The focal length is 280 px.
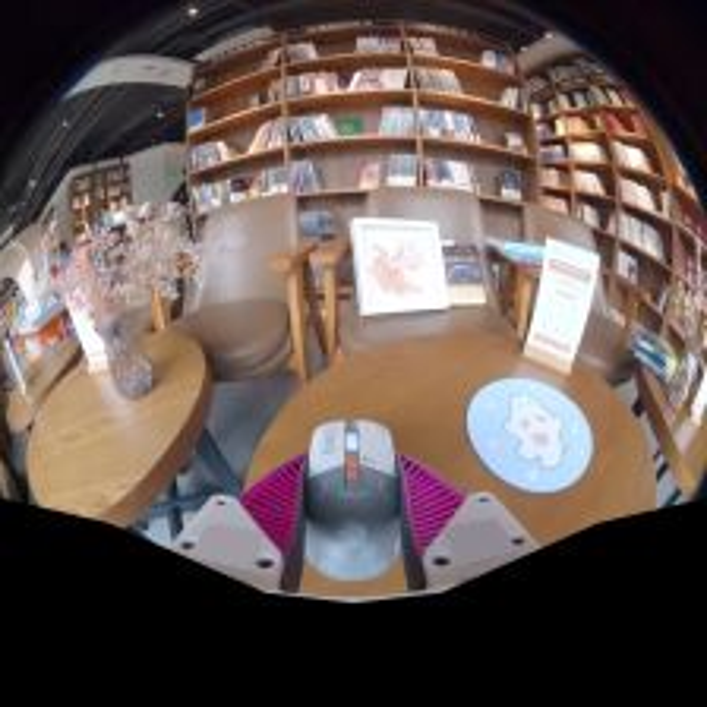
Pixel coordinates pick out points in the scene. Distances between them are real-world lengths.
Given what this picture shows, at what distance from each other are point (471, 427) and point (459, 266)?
69.7cm

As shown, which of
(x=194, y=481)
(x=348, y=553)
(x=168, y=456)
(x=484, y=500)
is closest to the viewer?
(x=484, y=500)

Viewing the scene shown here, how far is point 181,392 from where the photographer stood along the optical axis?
38.4cm

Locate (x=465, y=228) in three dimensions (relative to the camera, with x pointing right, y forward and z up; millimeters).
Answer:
(408, 879, 451)

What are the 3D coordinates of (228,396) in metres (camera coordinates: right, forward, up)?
(-0.590, 1.204, -0.207)

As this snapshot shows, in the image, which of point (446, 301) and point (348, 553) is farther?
point (446, 301)

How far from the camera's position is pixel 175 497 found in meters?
0.618

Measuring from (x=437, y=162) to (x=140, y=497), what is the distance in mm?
1996

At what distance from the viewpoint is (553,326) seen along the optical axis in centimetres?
38.5

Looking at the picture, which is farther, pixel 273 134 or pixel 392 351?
pixel 273 134

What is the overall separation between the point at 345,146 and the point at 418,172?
1.867 ft

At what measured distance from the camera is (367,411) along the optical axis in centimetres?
35.3

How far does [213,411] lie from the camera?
1112 mm

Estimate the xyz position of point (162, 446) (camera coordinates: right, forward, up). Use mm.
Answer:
(-256, 287, -126)

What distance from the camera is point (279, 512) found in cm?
9.3

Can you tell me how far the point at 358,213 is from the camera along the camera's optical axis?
1858mm

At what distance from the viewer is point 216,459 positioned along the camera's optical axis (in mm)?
567

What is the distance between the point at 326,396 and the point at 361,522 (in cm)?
27.1

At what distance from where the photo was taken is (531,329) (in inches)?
16.67

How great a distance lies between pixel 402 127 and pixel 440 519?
192.9 centimetres

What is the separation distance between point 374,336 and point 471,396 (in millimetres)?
370

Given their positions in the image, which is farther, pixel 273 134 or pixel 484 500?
pixel 273 134

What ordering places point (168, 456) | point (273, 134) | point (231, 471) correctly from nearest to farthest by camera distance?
point (168, 456) → point (231, 471) → point (273, 134)
